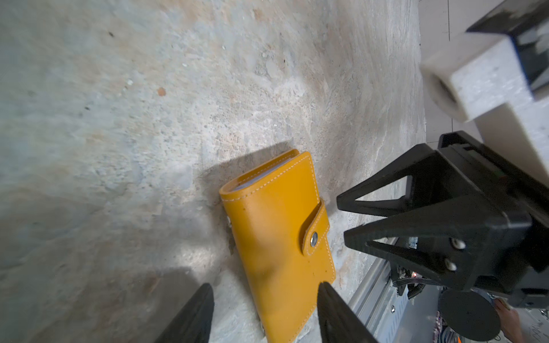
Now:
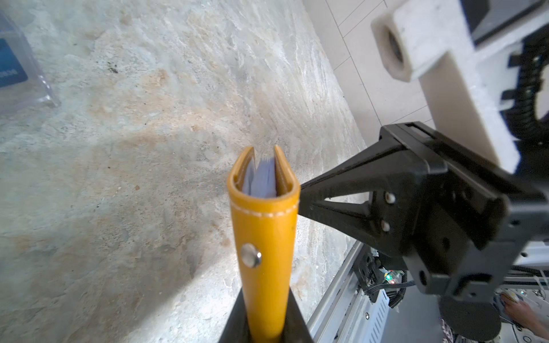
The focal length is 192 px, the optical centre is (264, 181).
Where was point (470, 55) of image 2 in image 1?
moved
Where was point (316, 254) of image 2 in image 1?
hidden
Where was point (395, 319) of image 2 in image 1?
[410, 312]
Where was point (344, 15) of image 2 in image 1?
out of view
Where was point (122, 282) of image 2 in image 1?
[129, 251]
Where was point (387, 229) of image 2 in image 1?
moved
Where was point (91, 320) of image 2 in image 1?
[73, 311]
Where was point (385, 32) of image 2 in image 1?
moved
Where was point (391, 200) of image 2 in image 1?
moved
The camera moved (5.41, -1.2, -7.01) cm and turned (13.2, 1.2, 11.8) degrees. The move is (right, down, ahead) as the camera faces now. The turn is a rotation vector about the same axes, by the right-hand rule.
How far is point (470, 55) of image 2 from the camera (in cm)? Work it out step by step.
In image 1: it moved, so can't triangulate
Depth ≈ 7.6 cm
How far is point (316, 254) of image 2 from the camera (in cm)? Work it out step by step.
In image 1: hidden, so can't triangulate
Depth ≈ 29.1 cm
